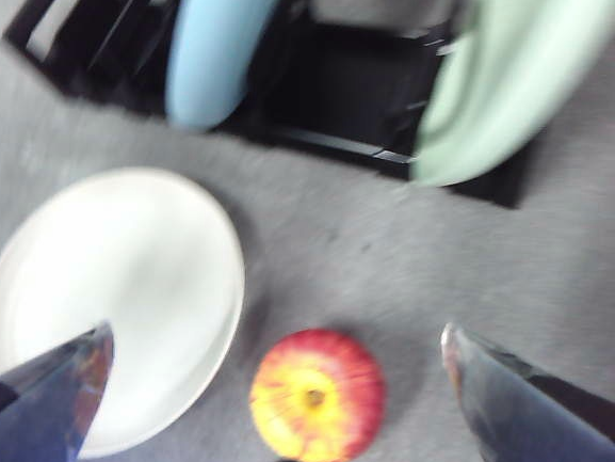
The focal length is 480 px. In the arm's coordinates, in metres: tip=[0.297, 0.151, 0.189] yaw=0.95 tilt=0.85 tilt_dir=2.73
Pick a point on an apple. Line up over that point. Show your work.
Apple: at (318, 397)
Spot straight below the gripper: (332, 399)
Gap right in the image ≈ -0.007 m
Gap up in the image ≈ 0.001 m
Image right, in the arm's axes = (cos(yaw), sin(yaw)) = (cos(0.95), sin(0.95)) = (0.582, 0.813)
Image up, in the arm's axes = (-sin(yaw), cos(yaw)) = (-0.813, 0.582)
Move = gap right × image right + gap up × image up = -0.007 × (0.582, 0.813) + 0.001 × (-0.813, 0.582) = (-0.005, -0.005) m
New position = tip + move = (0.297, 0.151) + (-0.005, -0.005) = (0.292, 0.146) m
Distance to move = √((-0.005)² + (-0.005)²) = 0.007 m
Lined up before moving (within 0.02 m)? 0.007 < 0.02, so yes
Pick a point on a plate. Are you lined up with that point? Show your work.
Plate: at (113, 298)
Spot straight below the gripper: (332, 399)
Gap right in the image ≈ -0.164 m
Gap up in the image ≈ 0.082 m
Image right, in the arm's axes = (cos(yaw), sin(yaw)) = (cos(0.95), sin(0.95)) = (0.582, 0.813)
Image up, in the arm's axes = (-sin(yaw), cos(yaw)) = (-0.813, 0.582)
Move = gap right × image right + gap up × image up = -0.164 × (0.582, 0.813) + 0.082 × (-0.813, 0.582) = (-0.162, -0.086) m
New position = tip + move = (0.297, 0.151) + (-0.162, -0.086) = (0.135, 0.065) m
Distance to move = √((-0.162)² + (-0.086)²) = 0.183 m
Lined up (within 0.02 m)? 0.183 ≥ 0.02, so no
